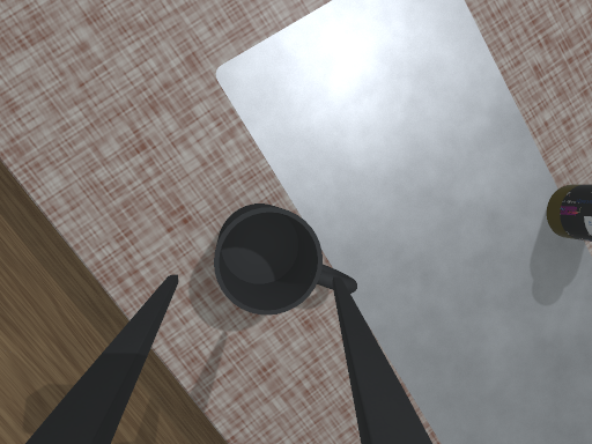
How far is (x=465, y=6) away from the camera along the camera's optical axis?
333 millimetres

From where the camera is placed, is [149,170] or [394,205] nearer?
[149,170]

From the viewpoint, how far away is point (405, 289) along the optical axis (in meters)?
0.34

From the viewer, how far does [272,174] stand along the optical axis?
12.51 inches

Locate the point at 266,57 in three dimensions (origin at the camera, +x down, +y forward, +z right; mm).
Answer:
(-126, 310, -23)

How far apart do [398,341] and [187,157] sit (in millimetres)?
230

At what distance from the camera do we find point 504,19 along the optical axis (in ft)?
1.11

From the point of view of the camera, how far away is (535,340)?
368 millimetres

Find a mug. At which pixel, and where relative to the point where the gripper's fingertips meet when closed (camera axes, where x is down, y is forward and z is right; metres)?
[271,260], offset (0.008, 0.158, -0.004)

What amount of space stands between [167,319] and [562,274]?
34.7cm

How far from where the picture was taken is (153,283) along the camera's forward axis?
1.015 feet

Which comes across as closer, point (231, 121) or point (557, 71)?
point (231, 121)

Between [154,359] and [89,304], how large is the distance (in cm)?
15.5

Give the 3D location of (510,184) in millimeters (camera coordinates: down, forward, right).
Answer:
(-33, 352, 187)

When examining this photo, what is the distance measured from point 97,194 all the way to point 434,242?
270 millimetres

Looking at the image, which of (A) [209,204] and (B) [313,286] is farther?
(A) [209,204]

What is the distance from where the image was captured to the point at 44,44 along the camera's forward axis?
0.28 meters

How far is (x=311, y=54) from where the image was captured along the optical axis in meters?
0.32
